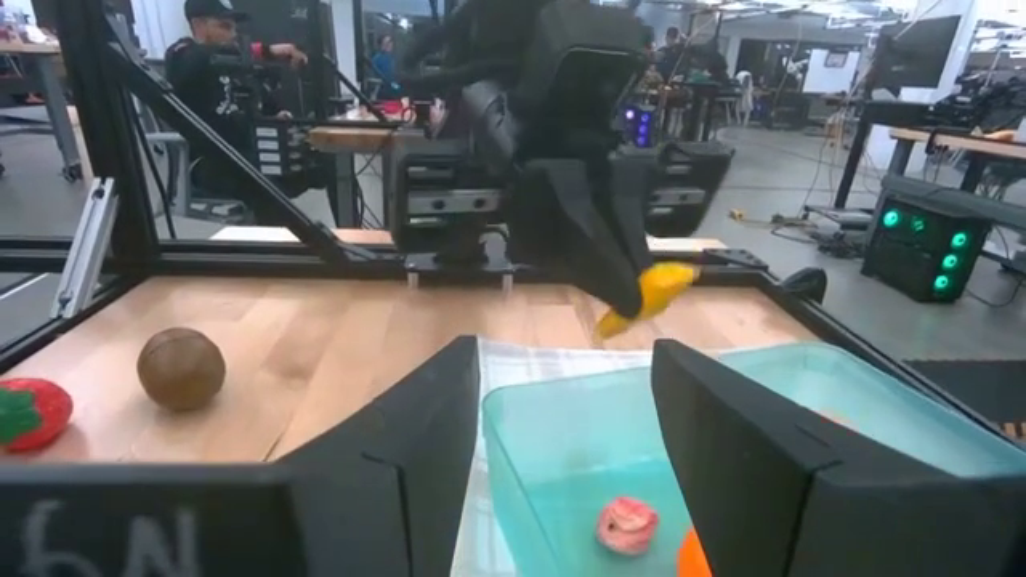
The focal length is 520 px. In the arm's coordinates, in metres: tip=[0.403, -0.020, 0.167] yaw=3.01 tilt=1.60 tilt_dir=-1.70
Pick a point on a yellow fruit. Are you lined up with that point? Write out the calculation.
Yellow fruit: at (667, 278)
Where the gripper would land, going straight down: below the picture
Gap right in the picture ≈ 0.055 m
Gap up in the picture ≈ 0.111 m
Picture right, in the arm's axes = (cos(yaw), sin(yaw)) = (cos(3.01), sin(3.01)) = (-0.991, 0.131)
Picture up, in the arm's axes = (-sin(yaw), cos(yaw)) = (-0.131, -0.991)
Move = gap right * picture right + gap up * picture up = 0.055 * (-0.991, 0.131) + 0.111 * (-0.131, -0.991) = (-0.069, -0.103) m
New position = tip + move = (0.403, -0.020) + (-0.069, -0.103) = (0.334, -0.123) m
Length of the move = sqrt((-0.069)^2 + (-0.103)^2) = 0.124 m
Lined up (within 0.02 m)? 0.124 >= 0.02, so no
